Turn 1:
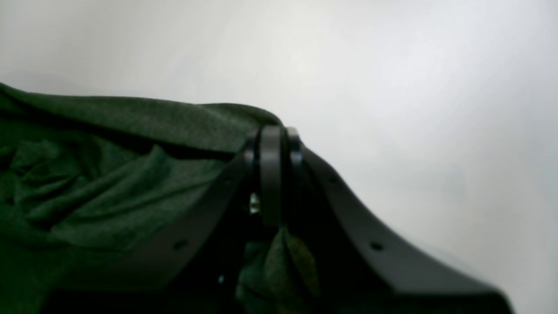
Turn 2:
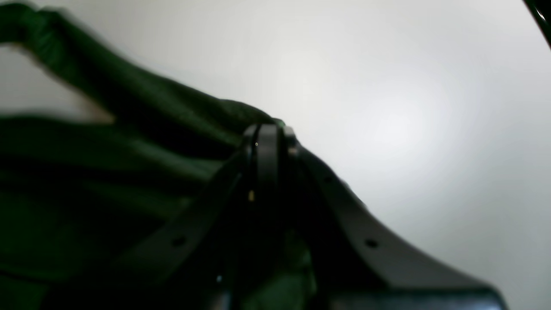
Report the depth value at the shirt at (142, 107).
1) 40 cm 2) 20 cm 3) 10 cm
2)
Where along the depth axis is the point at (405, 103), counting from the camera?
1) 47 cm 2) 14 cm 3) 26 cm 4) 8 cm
3)
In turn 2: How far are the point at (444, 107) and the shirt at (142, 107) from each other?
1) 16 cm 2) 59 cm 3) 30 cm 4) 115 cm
3)
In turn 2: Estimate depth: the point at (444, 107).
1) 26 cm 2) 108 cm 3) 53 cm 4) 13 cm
1)
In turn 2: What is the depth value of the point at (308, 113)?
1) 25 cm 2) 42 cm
1)
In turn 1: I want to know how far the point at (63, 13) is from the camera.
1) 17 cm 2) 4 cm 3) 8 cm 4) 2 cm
1)
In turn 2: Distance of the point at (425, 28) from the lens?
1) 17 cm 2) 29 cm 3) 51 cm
2)
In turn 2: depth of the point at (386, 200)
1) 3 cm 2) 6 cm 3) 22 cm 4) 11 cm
3)
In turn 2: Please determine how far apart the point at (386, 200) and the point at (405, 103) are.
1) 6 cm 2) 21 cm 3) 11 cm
3)
